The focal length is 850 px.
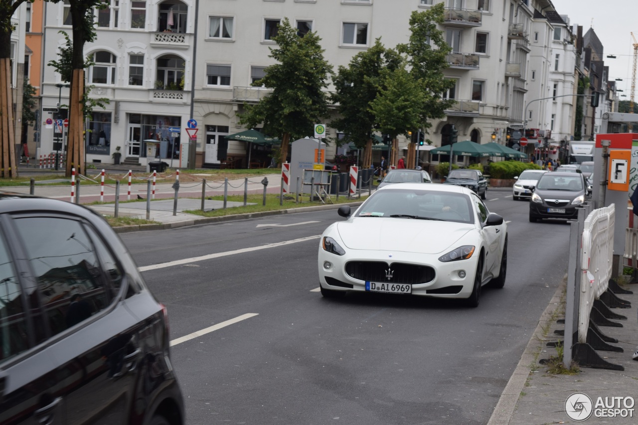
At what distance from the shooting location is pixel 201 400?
5867 mm

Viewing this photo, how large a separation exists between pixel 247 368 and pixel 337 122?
52.6 m

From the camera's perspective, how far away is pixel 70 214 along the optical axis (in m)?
3.41

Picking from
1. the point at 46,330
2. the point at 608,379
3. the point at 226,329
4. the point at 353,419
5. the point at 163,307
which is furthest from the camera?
the point at 226,329

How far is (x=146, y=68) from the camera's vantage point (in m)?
62.2

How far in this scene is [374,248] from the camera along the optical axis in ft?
32.9

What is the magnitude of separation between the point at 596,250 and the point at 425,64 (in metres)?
51.6

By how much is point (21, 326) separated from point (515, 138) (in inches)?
3049

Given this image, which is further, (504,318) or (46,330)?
(504,318)

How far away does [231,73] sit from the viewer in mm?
64375

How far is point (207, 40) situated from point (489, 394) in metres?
59.8

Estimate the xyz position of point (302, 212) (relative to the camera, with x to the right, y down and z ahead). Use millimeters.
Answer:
(-537, 17, 28109)

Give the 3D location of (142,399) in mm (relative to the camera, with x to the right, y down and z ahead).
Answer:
(-708, 751, 3402)

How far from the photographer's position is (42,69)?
62.7 meters

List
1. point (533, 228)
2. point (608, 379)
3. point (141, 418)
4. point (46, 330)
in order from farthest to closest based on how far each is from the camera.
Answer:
point (533, 228)
point (608, 379)
point (141, 418)
point (46, 330)

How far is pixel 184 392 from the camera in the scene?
238 inches

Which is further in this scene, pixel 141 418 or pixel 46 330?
pixel 141 418

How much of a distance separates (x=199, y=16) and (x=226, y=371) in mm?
59775

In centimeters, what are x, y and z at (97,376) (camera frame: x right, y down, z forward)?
(-80, 59, 308)

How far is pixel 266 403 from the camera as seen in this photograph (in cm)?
588

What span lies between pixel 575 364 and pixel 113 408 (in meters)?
4.80

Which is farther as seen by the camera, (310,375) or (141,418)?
(310,375)

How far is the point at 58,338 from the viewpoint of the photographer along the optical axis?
2.91 metres
